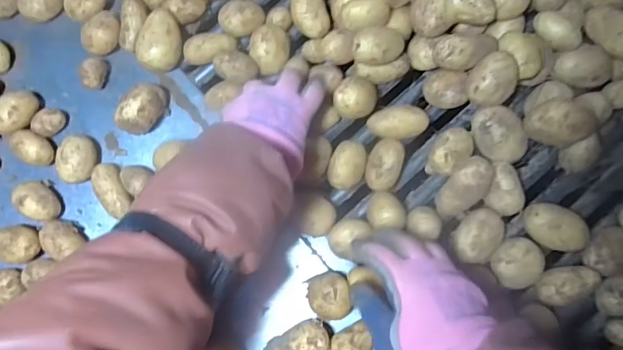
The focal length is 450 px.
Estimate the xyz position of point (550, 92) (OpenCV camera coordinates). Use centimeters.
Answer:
(25.4, -8.9, 49.6)

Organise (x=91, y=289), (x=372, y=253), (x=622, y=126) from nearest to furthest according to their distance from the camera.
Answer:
(x=91, y=289)
(x=372, y=253)
(x=622, y=126)

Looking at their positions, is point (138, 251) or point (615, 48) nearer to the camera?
point (138, 251)

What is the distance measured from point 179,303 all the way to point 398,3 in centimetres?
38.8

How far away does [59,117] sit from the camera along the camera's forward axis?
1.644ft

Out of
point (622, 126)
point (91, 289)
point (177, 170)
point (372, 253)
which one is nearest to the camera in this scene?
point (91, 289)

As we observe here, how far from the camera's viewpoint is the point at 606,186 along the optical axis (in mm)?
517

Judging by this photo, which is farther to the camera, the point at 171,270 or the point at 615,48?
the point at 615,48

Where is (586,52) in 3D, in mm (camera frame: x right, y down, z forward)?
(295, -133, 502)

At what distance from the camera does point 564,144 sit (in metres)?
0.471

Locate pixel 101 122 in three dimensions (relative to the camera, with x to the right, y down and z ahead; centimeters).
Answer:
(-25.4, -6.3, 51.8)

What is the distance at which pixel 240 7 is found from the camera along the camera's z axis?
495 millimetres

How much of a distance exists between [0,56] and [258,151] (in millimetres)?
396

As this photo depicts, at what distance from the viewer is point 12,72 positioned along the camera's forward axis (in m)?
0.528

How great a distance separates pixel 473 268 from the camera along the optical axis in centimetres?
49.8

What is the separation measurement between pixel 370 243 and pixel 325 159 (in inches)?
4.63

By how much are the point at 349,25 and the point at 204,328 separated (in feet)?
1.114

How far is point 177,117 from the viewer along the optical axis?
519 millimetres

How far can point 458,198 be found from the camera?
1.556 ft

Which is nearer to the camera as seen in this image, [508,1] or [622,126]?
[508,1]

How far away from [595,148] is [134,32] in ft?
1.708

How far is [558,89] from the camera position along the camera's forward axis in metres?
0.496

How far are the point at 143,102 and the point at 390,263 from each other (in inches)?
12.07
